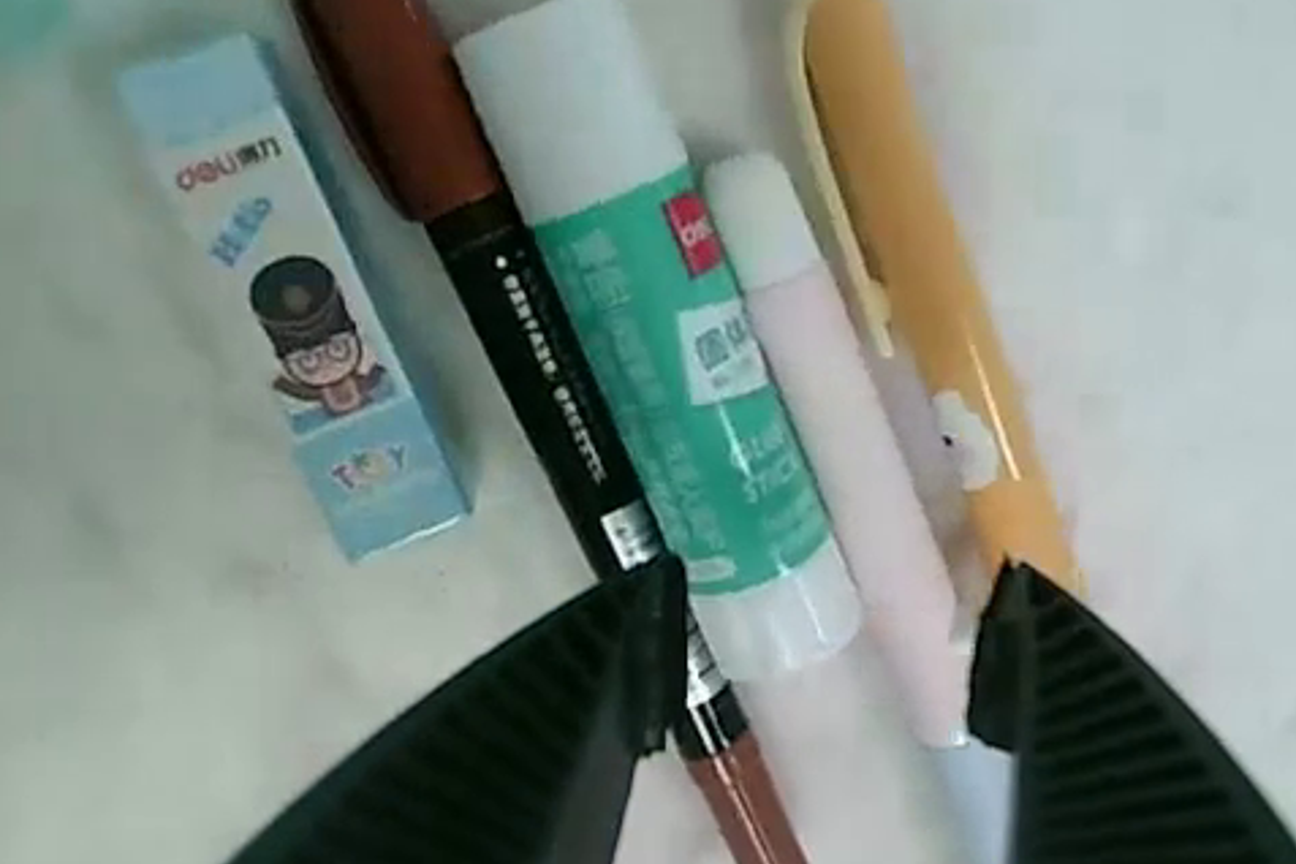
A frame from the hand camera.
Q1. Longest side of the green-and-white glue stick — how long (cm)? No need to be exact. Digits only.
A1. 9

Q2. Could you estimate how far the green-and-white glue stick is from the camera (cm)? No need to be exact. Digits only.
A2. 14

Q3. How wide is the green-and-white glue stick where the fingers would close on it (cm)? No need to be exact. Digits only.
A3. 2

